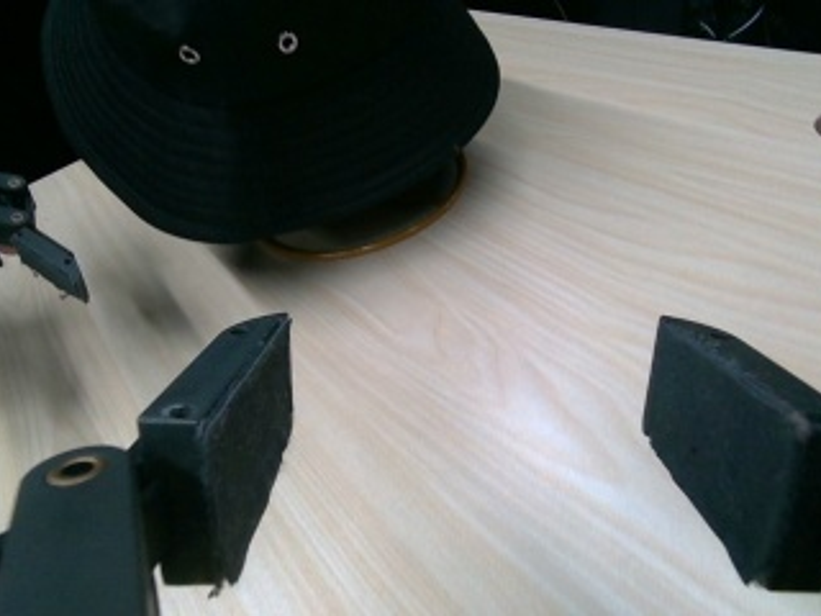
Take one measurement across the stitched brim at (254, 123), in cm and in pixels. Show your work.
Actual span ≈ 23.9 cm
Endpoints: (60, 120), (479, 128)
Apparent span = √((479 − 60)² + (128 − 120)²) = 419 px
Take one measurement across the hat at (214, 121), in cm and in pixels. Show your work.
Actual span ≈ 24.1 cm
Endpoints: (60, 121), (483, 121)
Apparent span = 483 − 60 = 423 px
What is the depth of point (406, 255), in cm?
33.4
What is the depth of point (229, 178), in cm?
27.0
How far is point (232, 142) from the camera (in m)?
0.264
